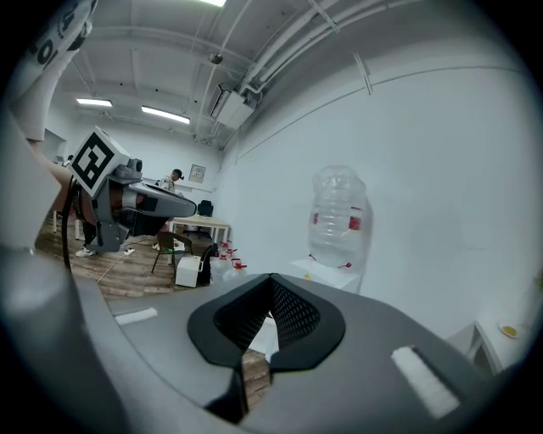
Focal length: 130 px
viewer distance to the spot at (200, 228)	3.6 metres
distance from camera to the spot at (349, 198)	0.5 metres
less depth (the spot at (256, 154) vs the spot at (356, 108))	the spot at (356, 108)
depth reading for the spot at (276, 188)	1.3 metres
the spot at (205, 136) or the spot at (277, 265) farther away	the spot at (205, 136)
